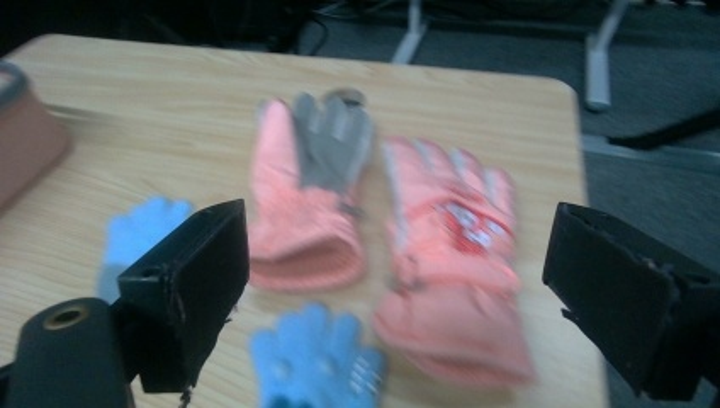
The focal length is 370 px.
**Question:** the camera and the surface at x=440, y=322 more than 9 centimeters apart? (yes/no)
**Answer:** yes

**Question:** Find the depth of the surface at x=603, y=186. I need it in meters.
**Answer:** 1.073 meters

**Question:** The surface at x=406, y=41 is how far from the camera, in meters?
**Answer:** 1.585 meters

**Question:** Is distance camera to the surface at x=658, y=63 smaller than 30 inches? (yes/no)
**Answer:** no

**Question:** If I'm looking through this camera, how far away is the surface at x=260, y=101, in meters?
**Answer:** 0.443 meters

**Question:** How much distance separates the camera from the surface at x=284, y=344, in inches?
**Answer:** 9.8 inches

